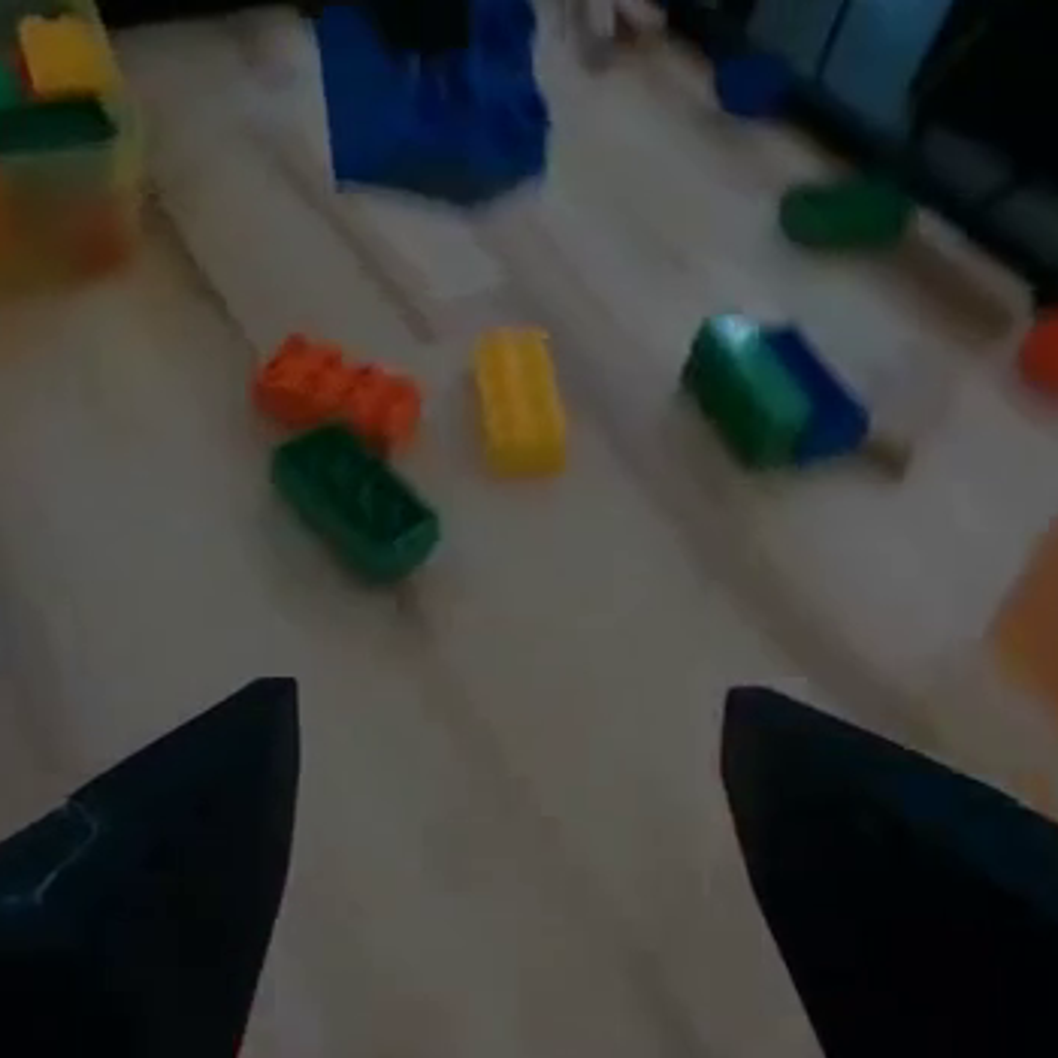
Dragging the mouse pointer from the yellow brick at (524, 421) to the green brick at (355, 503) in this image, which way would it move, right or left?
left
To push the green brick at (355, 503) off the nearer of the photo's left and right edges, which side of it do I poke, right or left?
right
